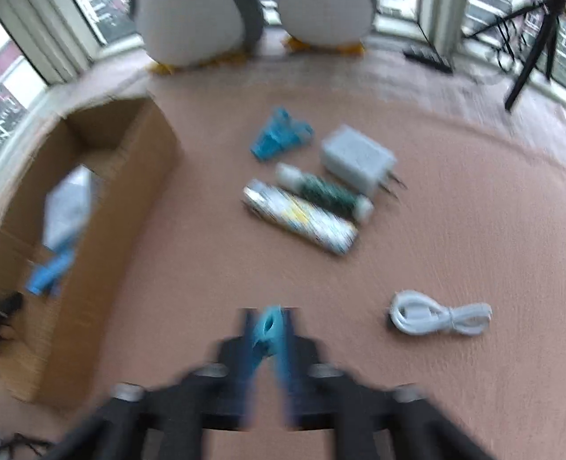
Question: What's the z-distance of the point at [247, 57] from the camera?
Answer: around 12in

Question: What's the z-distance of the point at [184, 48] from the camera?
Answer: around 11in

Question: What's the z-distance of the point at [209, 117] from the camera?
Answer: around 10in

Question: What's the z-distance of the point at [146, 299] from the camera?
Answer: around 7in

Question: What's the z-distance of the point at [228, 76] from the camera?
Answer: around 12in

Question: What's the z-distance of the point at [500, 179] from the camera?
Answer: around 7in

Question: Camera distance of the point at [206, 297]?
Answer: around 7in

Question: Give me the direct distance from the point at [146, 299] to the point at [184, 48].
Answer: around 12in

